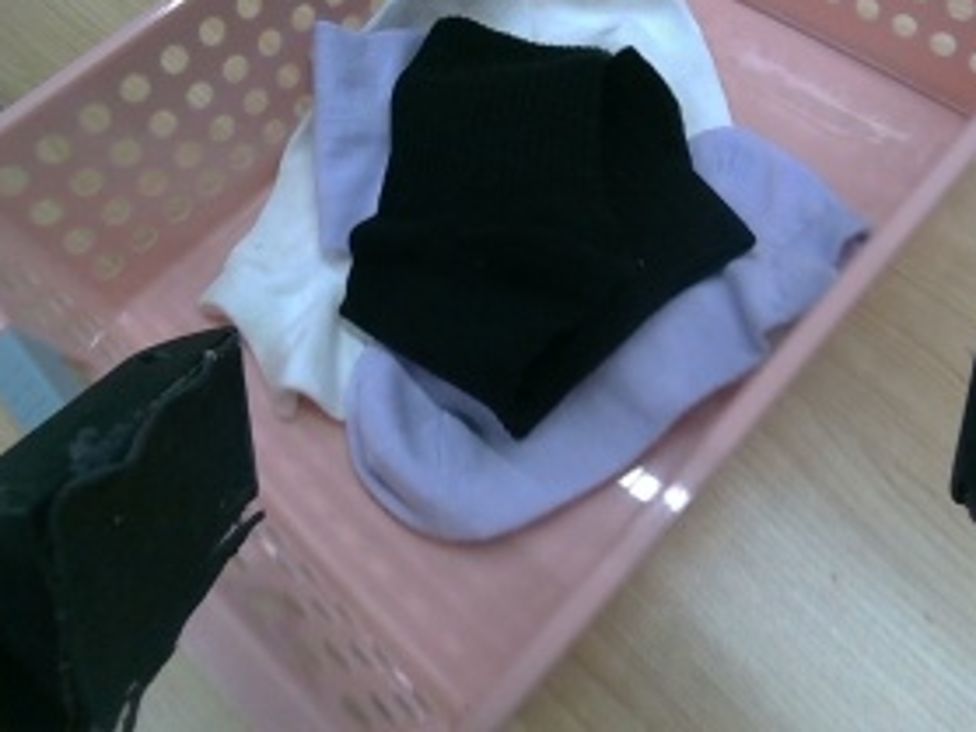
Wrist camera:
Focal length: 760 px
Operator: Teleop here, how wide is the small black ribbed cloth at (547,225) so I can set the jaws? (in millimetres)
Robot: Around 134 mm, I'd say.
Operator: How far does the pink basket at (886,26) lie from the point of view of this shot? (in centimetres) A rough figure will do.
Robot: Roughly 28 cm from the viewpoint.
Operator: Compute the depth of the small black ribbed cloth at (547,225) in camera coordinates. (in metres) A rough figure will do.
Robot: The depth is 0.23 m.
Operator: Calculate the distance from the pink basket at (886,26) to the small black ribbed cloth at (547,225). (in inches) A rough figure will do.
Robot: roughly 6 in
